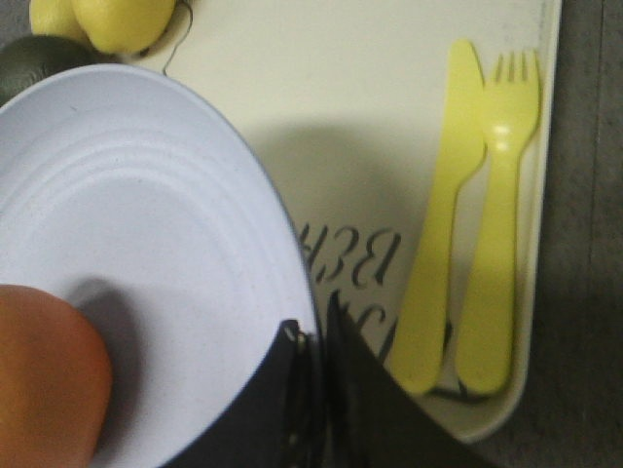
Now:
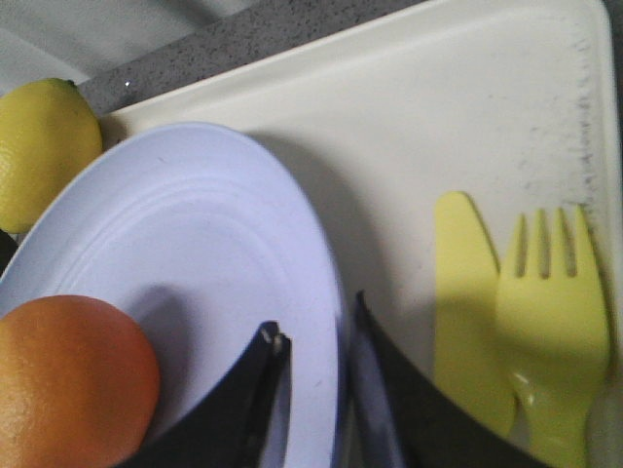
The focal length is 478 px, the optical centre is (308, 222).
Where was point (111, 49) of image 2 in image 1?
out of view
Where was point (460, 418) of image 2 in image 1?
on the gripper
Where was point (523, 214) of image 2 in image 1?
[501, 54]
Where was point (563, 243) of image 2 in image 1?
[522, 68]
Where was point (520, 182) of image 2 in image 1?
[502, 37]
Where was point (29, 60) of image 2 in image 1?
out of view
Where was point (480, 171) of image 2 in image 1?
[479, 29]
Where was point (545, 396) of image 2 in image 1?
[500, 144]
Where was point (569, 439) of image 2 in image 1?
[510, 162]
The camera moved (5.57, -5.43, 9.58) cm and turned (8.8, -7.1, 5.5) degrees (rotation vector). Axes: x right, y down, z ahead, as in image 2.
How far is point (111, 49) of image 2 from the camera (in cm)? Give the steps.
Match in image 1: out of view, so can't triangulate
Depth by eye ≈ 33.3 cm
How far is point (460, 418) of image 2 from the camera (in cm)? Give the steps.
Match in image 1: it moves with the camera, so can't triangulate
Depth by eye ≈ 7.2 cm
